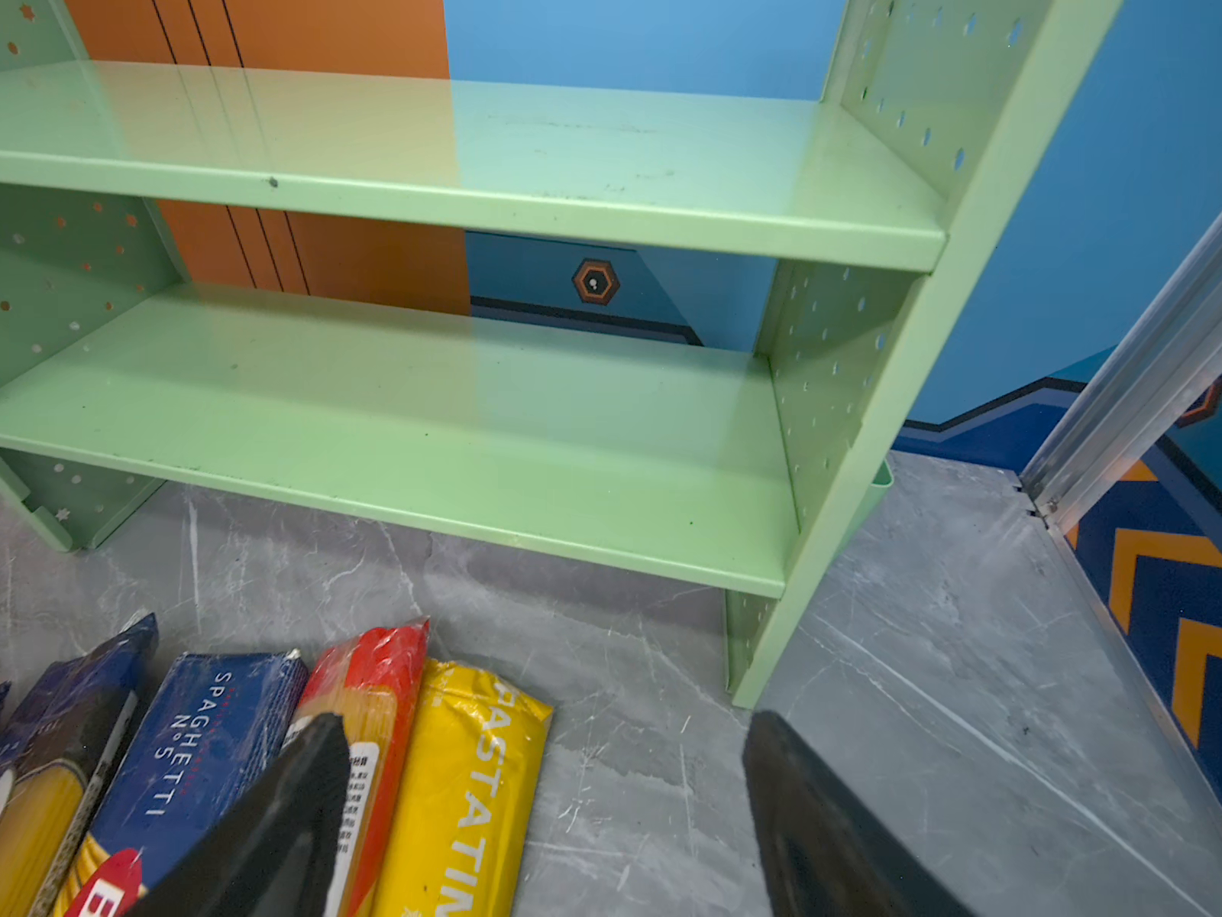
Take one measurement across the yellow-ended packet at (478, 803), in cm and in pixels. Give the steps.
True span: about 6.7 cm
Opposite edges: (401, 787), (529, 814)
Span in pixels = sqrt((529 - 401)^2 + (814 - 787)^2) = 131 px
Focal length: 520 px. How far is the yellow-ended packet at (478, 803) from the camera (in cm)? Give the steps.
Distance = focal length * true span / span in pixels = 520 * 6.7 / 131 = 26.6 cm
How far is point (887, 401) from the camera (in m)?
0.169
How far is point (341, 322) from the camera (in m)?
0.405
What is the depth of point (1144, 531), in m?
0.415
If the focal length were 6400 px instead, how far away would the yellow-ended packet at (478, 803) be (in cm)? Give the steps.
Distance = focal length * true span / span in pixels = 6400 * 6.7 / 131 = 327.3 cm
